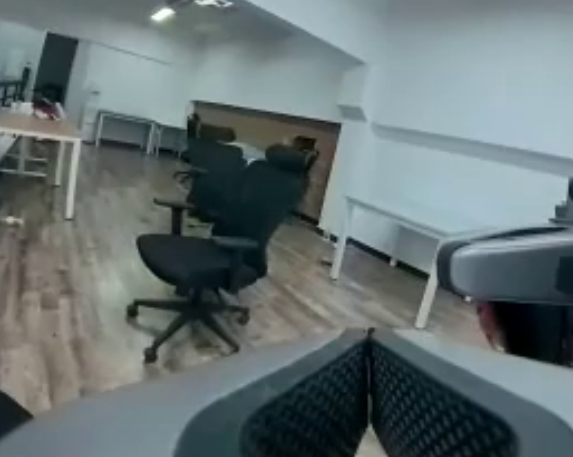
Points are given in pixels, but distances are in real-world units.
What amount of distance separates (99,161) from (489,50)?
19.511ft

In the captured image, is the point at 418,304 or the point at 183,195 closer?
the point at 418,304

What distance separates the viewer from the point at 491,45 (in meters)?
2.395

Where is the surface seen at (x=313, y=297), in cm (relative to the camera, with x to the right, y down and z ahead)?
(19.3, 52.8, 257.5)

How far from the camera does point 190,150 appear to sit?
290.2 cm

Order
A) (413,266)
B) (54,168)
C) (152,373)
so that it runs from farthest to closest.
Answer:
(54,168), (413,266), (152,373)

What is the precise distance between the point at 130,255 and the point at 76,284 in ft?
1.957

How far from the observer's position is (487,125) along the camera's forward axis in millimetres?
2541

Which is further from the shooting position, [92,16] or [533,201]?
[92,16]

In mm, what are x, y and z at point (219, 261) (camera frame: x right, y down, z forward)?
(-325, 165, 1679)

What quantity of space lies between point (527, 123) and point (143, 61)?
21.053 ft

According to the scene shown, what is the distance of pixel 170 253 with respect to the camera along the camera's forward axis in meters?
1.666

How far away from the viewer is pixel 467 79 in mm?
2639

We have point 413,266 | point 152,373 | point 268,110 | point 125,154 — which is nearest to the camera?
point 152,373

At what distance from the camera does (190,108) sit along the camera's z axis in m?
6.423

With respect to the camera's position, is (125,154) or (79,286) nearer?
(79,286)

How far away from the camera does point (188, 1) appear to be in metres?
4.540

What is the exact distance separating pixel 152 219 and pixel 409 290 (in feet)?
8.549

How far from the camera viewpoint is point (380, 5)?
10.612 feet

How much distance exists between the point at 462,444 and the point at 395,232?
3640mm

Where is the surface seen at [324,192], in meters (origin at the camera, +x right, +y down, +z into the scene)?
(0.478, -0.454, 4.299)

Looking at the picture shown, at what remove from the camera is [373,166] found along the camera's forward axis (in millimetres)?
3719

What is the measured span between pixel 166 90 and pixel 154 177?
2005 millimetres
